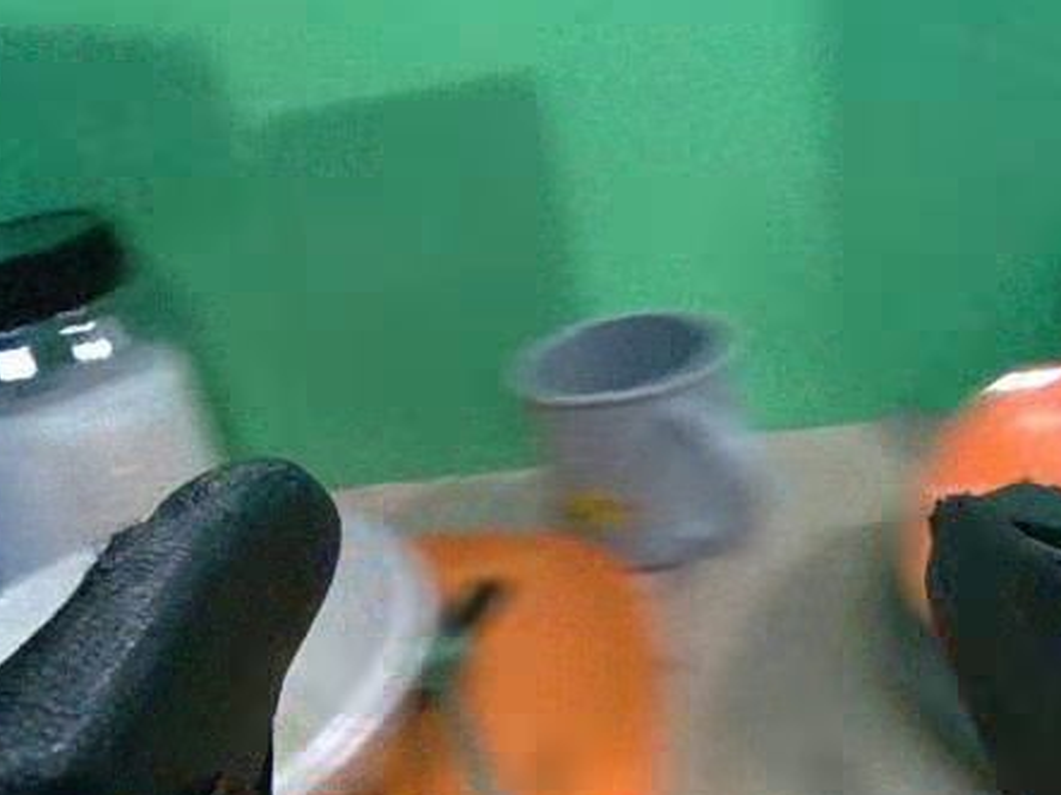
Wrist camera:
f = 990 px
The vertical direction in the picture that takes the white bowl near 326,750 to the grey mug near 628,396 is up.
depth from camera, the white bowl near 326,750 vs the grey mug near 628,396: closer
Taking the white bowl near 326,750 as reference, the grey mug near 628,396 appears on the right side in the photo.
